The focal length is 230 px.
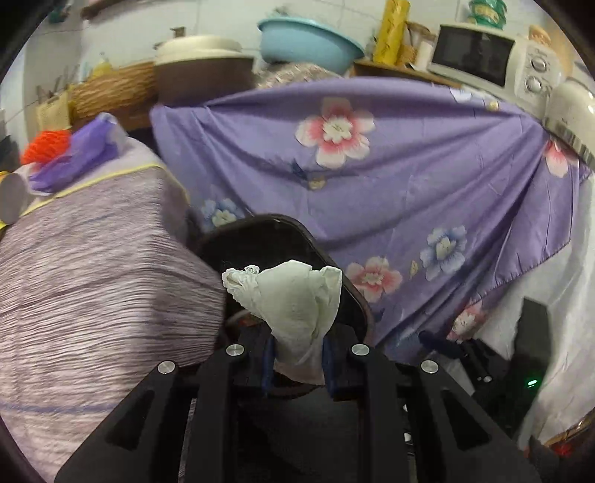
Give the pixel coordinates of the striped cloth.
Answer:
[93, 267]

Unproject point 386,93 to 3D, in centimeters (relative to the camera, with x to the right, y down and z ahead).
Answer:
(15.9, -28.2, 32.0)

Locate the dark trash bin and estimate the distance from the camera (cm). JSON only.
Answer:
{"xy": [325, 259], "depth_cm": 37.5}

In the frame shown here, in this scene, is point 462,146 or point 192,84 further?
point 192,84

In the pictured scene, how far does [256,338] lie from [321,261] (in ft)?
0.975

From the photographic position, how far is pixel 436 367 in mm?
62

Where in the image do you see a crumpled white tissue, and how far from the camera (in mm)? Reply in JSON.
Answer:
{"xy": [293, 308], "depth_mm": 97}

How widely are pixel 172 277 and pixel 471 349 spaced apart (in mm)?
287

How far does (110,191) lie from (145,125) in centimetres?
37.6

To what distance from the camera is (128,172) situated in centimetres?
20.4

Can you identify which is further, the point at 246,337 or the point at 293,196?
the point at 293,196

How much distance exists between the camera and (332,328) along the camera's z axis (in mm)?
97

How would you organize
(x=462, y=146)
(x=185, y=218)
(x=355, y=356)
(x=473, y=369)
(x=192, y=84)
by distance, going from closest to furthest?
1. (x=355, y=356)
2. (x=473, y=369)
3. (x=185, y=218)
4. (x=462, y=146)
5. (x=192, y=84)

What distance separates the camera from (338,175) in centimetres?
46.6

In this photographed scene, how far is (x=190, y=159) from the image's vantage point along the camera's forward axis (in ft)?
1.580

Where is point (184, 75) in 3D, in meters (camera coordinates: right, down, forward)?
(-0.251, -0.384, 0.347)

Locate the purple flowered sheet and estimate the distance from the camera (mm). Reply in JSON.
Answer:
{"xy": [427, 178], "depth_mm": 379}

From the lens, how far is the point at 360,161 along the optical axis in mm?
427

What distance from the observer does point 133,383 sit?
0.263 feet

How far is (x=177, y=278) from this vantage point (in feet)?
0.489

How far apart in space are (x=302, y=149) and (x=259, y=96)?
0.151m
